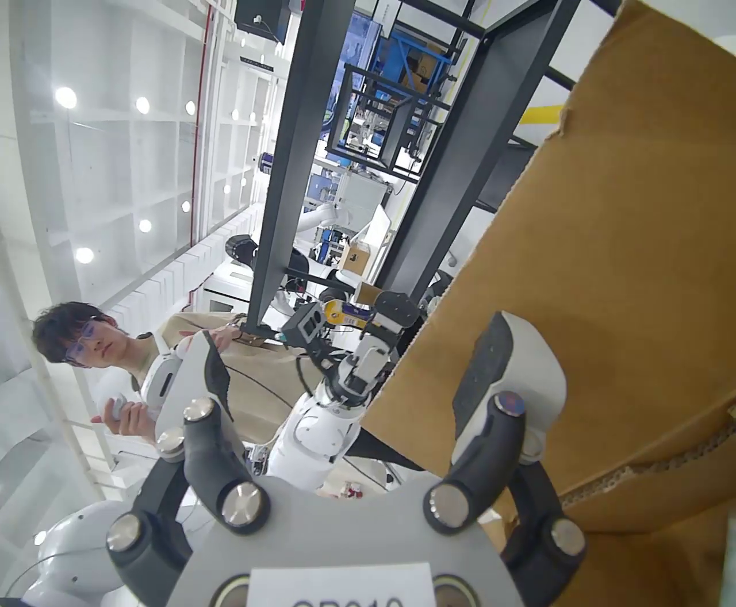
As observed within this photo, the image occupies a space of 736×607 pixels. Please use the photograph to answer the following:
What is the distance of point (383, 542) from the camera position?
0.052m

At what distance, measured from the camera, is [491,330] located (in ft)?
0.313

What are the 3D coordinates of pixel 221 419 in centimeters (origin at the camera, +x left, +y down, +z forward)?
(3.9, 3.1, 7.9)

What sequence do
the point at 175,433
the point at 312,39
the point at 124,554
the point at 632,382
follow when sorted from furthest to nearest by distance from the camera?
the point at 312,39 → the point at 632,382 → the point at 175,433 → the point at 124,554

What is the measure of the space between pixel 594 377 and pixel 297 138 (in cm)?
49.0

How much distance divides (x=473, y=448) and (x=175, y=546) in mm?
75

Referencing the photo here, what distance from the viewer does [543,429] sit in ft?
0.249

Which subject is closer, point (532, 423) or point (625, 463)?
point (532, 423)

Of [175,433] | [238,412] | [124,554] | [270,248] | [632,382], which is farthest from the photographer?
[238,412]

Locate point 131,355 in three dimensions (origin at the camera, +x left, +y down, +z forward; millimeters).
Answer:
(700, 139, 841)

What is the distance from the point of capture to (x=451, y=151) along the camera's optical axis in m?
0.623

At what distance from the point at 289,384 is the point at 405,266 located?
47.8 centimetres

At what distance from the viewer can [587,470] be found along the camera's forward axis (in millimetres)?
134

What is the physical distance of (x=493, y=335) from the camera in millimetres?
93

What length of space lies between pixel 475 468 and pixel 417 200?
75.8 centimetres

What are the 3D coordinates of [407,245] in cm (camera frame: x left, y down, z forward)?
(-12.8, -17.1, 75.3)

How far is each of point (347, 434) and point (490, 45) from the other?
84.9cm

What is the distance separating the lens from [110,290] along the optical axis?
13.214ft

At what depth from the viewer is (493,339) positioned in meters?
0.091

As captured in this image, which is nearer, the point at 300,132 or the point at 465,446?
the point at 465,446

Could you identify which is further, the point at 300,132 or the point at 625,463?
the point at 300,132

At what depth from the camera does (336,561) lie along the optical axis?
0.050 meters

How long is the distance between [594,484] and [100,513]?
1.823 feet
